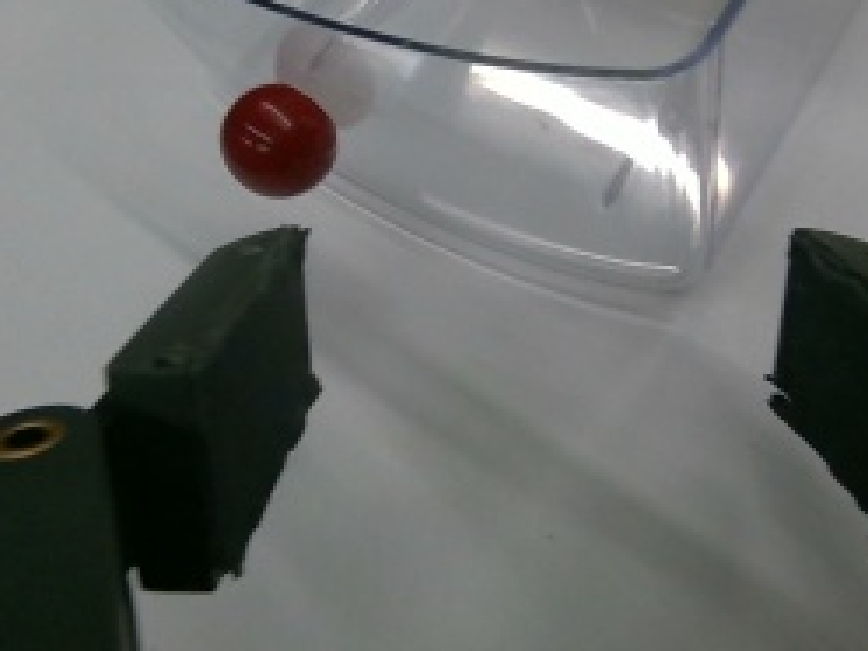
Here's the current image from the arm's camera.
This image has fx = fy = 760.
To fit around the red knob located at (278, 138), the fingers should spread 1.6 centimeters.
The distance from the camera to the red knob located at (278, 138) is 11.1 centimeters.
